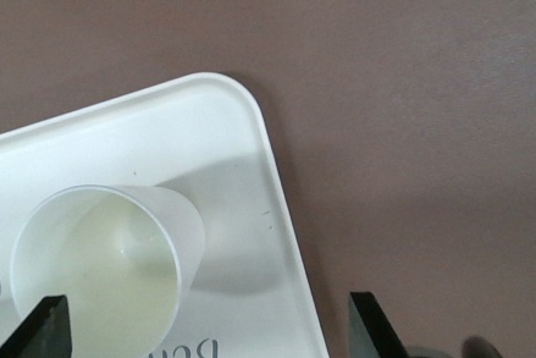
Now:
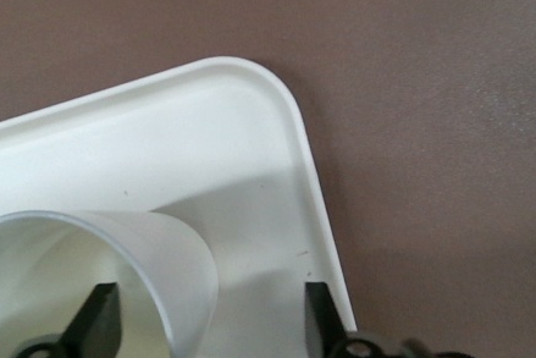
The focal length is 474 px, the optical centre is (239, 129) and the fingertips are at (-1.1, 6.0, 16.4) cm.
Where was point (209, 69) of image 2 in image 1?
[192, 81]
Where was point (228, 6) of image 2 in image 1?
[207, 32]
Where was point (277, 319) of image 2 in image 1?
[249, 260]
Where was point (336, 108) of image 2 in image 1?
[288, 107]
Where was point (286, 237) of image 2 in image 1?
[253, 202]
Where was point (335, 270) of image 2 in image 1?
[287, 225]
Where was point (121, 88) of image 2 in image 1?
[127, 97]
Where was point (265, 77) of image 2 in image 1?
[235, 86]
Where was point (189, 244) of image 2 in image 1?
[184, 208]
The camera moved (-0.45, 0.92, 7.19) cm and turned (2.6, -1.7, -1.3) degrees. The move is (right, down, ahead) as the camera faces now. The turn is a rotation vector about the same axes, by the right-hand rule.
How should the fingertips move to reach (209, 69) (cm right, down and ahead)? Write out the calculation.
Same point in image 1: (192, 81)
Lens distortion: small
Corrected for the turn = (192, 81) rotated by (-2.6, 1.7, 1.3) degrees = (207, 102)
Parallax in y = 102 − 69 = 33 px
Pixels from centre = 102 − 129 = -27 px
Depth = (focal length × move down − pixels from centre × move ahead) ÷ parallax = (474 × 0.92 − (-27) × 7.19) ÷ 33 = (436.08 − (-194.13)) ÷ 33 = 630.21 ÷ 33 = 19.1 cm
Right of the camera = (x − centre x) × depth ÷ focal length = (209 − 239) × 19.1 ÷ 474 = -1.2 cm
Down from the camera = (y − centre y) × depth ÷ focal length = (69 − 129) × 19.1 ÷ 474 = -2.4 cm
From the fingertips = (right, down, depth) − fingertips = (-1.2, -2.4, 19.1) − (-1.1, 6.0, 16.4) = (-0.1, -8.4, 2.7) cm
Would closing now pinch that exact spot? no
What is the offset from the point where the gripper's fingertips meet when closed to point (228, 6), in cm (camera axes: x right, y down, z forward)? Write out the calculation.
Same point in image 1: (207, 32)
Lens distortion: small
Corrected for the turn = (207, 32) rotated by (-2.6, 1.7, 1.3) degrees = (223, 54)
Parallax in y = 54 − 6 = 48 px
Pixels from centre = 54 − 129 = -75 px
Depth = (focal length × move down − pixels from centre × move ahead) ÷ parallax = (474 × 0.92 − (-75) × 7.19) ÷ 48 = (436.08 − (-539.25)) ÷ 48 = 975.33 ÷ 48 = 20.3 cm
Right of the camera = (x − centre x) × depth ÷ focal length = (228 − 239) × 20.3 ÷ 474 = -0.5 cm
Down from the camera = (y − centre y) × depth ÷ focal length = (6 − 129) × 20.3 ÷ 474 = -5.3 cm
From the fingertips = (right, down, depth) − fingertips = (-0.5, -5.3, 20.3) − (-1.1, 6.0, 16.4) = (0.6, -11.3, 3.9) cm
Would closing now pinch that exact spot? no
